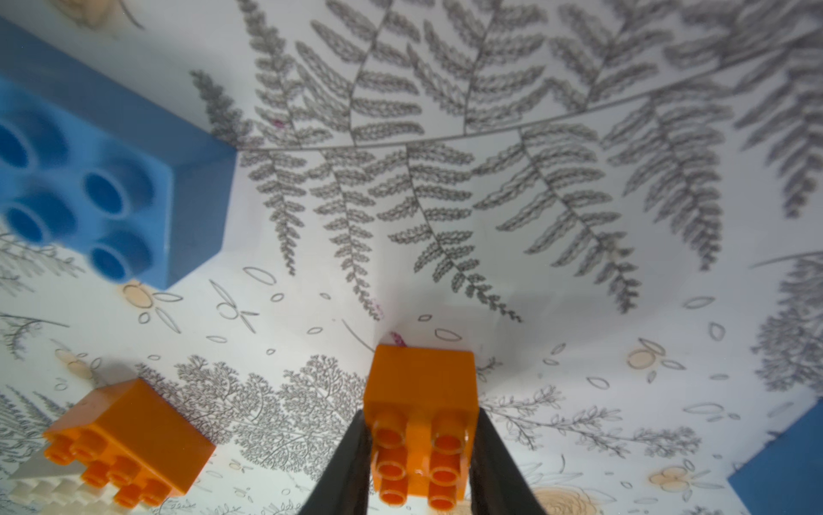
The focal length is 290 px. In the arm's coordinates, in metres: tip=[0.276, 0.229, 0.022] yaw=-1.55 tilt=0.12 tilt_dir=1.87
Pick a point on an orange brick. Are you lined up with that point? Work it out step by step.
Orange brick: at (421, 387)
Spot straight below the gripper: (417, 423)
Gap right in the picture ≈ 0.001 m
Gap up in the picture ≈ 0.021 m
Picture right, in the arm's axes = (cos(yaw), sin(yaw)) = (cos(-1.55), sin(-1.55)) = (0.021, -1.000)
Picture up, in the arm's axes = (-sin(yaw), cos(yaw)) = (1.000, 0.021)
Move = gap right × picture right + gap up × picture up = 0.001 × (0.021, -1.000) + 0.021 × (1.000, 0.021) = (0.021, -0.001) m
Goal = tip + move = (0.276, 0.229) + (0.021, -0.001) = (0.297, 0.228) m
Distance to move = √(0.021² + (-0.001)²) = 0.021 m
Lined up (within 0.02 m)? 0.021 ≥ 0.02, so no
